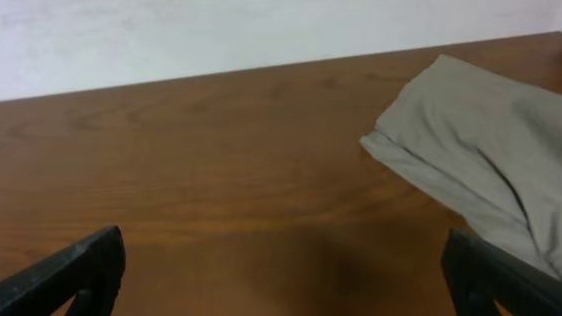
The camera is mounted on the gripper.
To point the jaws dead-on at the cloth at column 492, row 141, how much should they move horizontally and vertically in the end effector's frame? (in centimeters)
right: 25.1cm; down: 9.7cm
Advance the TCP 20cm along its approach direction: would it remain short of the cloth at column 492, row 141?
yes
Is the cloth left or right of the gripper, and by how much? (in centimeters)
right: 25.1cm
